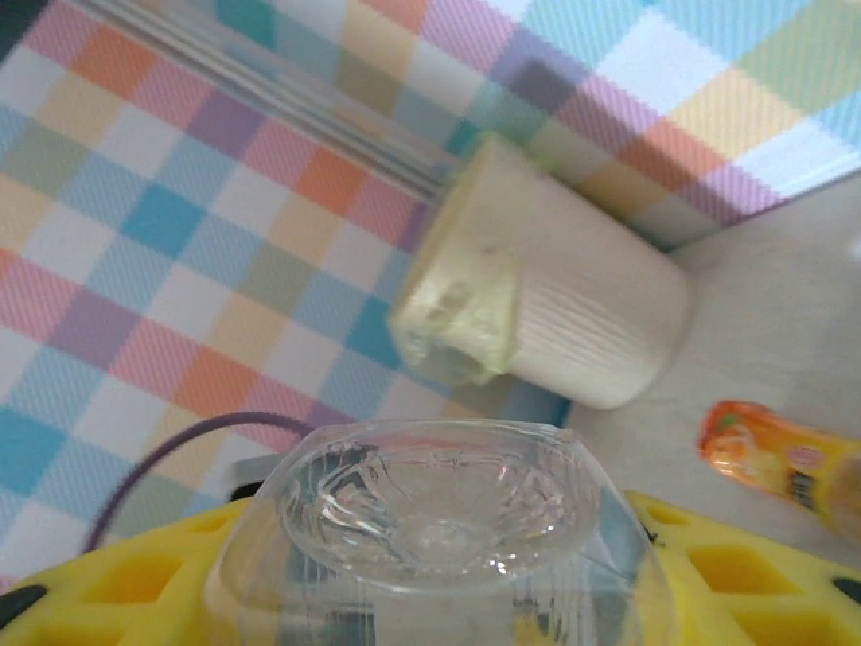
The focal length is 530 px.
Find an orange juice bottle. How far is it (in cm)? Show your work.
Location: (805, 464)
Endpoints: (775, 494), (809, 427)
Size in pixels = √((809 - 775)² + (494 - 427)²) = 75 px
True size ≈ 5.1 cm
Distance = focal length · true size / size in pixels = 530 · 5.1 / 75 = 36.0 cm
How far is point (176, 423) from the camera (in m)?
0.701
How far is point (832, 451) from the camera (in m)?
0.322
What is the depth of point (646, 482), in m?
0.553
